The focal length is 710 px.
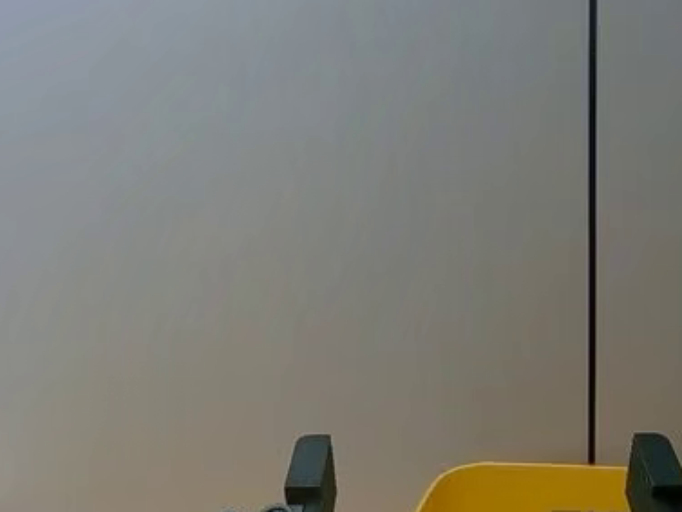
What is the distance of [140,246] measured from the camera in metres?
0.447

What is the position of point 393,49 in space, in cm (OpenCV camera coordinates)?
(3.0, -11.3, 39.9)

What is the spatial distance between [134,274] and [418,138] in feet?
0.624

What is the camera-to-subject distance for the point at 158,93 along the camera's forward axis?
430 mm

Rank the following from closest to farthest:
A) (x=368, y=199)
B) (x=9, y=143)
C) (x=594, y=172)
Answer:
(x=594, y=172) → (x=368, y=199) → (x=9, y=143)

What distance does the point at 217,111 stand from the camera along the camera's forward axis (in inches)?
16.72

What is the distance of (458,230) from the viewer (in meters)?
0.406

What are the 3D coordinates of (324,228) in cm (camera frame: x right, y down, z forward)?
(-0.8, -1.5, 42.2)

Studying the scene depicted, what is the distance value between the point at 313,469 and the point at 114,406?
1.134 ft

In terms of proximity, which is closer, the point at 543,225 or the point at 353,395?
the point at 543,225

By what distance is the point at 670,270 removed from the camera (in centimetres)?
38.4

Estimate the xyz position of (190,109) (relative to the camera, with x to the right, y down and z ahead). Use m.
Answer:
(-0.084, -0.083, 0.428)

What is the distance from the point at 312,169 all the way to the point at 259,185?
3.3 cm

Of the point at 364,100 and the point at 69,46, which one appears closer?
the point at 364,100

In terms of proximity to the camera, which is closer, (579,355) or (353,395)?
(579,355)

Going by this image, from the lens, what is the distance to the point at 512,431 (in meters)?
0.417

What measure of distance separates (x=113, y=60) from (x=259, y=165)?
10.1 cm

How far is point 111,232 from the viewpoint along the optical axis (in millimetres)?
449

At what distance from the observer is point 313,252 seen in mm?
426

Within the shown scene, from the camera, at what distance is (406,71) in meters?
0.400

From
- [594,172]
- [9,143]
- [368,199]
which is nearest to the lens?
[594,172]

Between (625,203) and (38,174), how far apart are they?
1.125ft

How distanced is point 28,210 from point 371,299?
0.214 meters
